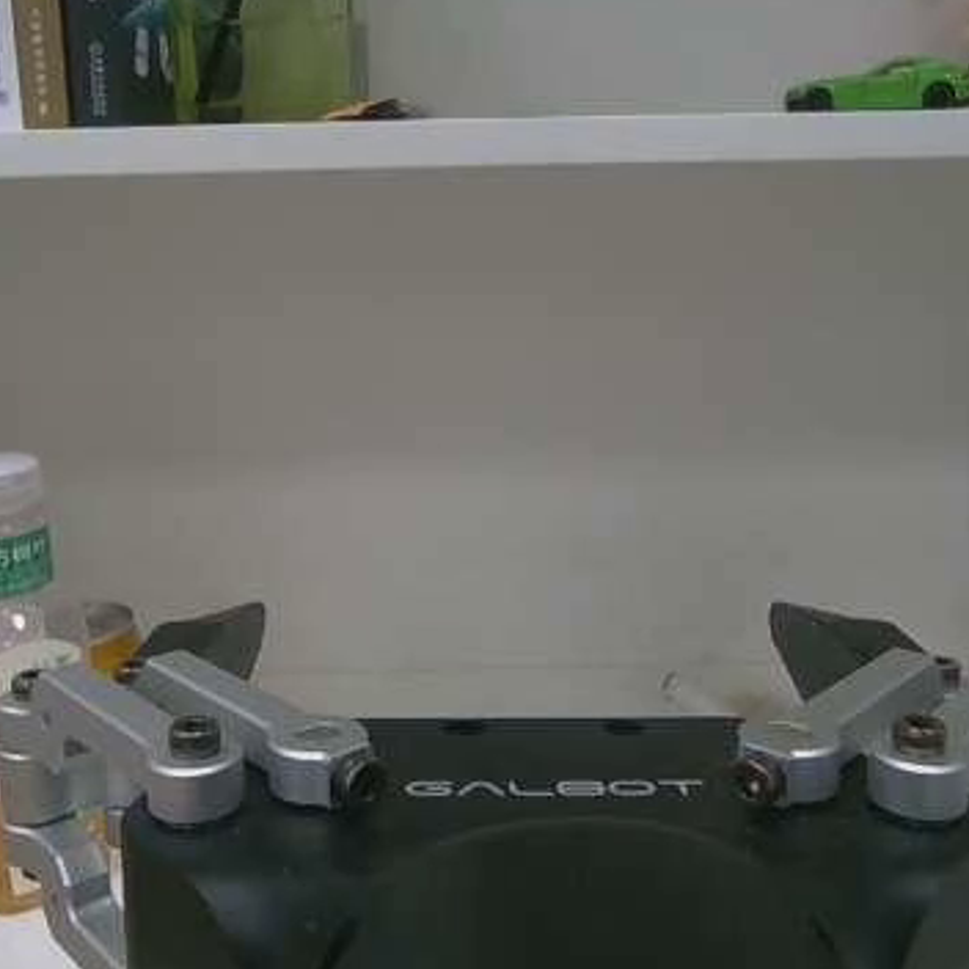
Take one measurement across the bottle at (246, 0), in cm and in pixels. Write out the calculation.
Physical span ≈ 9.2 cm
Opposite edges: (172, 0), (361, 0)
Apparent span = 361 − 172 = 189 px
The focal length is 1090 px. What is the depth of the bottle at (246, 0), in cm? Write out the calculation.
Distance from the camera = focal length × physical span ÷ apparent span = 1090 × 9.2 ÷ 189 = 53.1 cm
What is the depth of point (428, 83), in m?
0.65
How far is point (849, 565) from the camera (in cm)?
70.3
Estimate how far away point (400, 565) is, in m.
0.70
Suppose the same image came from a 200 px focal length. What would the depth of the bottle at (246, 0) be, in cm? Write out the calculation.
Distance from the camera = focal length × physical span ÷ apparent span = 200 × 9.2 ÷ 189 = 9.7 cm
